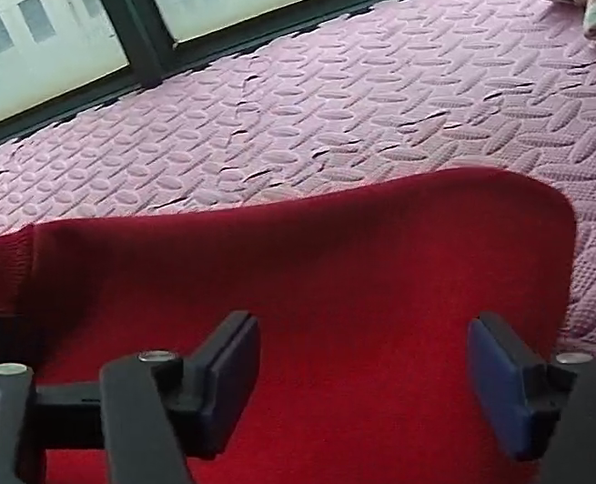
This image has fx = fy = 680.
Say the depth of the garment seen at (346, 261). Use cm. 22.0 cm
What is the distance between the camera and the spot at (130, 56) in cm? 70.4 cm
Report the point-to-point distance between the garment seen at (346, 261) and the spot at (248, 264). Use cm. 3.2 cm
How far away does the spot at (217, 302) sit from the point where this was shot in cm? 22.1 cm
